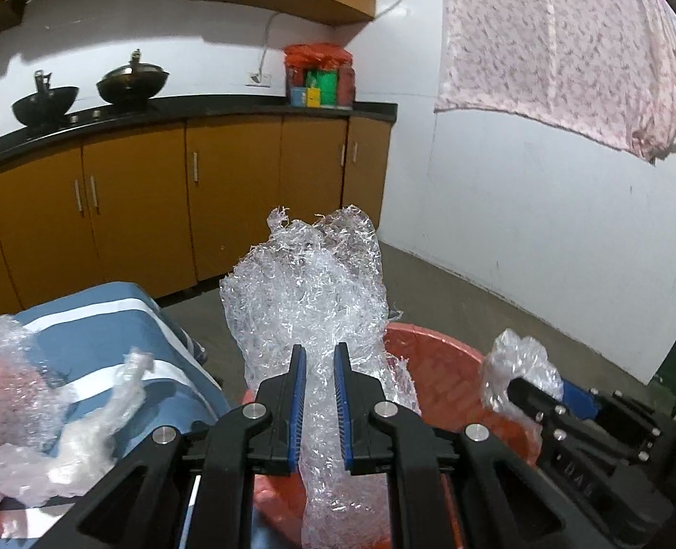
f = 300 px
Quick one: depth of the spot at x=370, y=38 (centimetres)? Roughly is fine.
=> The camera is 140 centimetres from the spot at x=370, y=38.
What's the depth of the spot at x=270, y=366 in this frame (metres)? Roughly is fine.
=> 0.12 metres or so.
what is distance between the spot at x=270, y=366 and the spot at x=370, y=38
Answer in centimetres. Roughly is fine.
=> It's about 200 centimetres.
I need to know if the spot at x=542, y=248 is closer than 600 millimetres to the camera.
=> Nope.
